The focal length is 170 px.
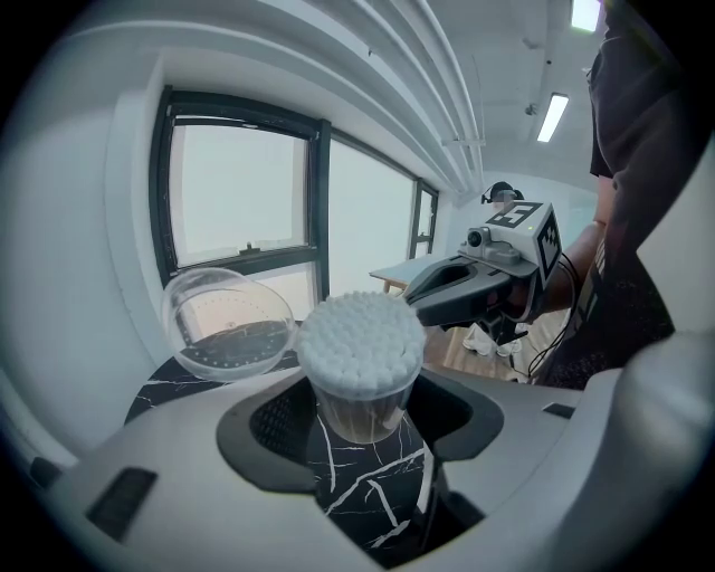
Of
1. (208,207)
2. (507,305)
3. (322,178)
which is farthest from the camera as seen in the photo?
(322,178)

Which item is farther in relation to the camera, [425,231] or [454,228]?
[454,228]

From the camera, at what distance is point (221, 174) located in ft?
1.96

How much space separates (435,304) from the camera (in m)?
0.13

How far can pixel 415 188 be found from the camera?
80.29 inches

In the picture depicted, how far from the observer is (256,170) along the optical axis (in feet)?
2.35

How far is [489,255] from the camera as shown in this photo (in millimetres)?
152

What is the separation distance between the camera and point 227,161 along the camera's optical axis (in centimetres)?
59.0

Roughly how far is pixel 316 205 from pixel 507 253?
3.469 feet

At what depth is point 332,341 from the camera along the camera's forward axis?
0.06 m

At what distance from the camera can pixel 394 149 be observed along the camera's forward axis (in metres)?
1.21

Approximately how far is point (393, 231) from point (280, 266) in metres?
1.39

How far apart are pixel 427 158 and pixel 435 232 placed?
161.4cm

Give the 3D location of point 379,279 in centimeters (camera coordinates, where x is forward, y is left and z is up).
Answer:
(189.1, -22.5, 6.2)

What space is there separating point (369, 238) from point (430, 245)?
1.90 meters

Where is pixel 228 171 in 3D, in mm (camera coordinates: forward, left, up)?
(615, 642, 561)

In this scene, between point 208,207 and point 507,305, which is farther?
point 208,207
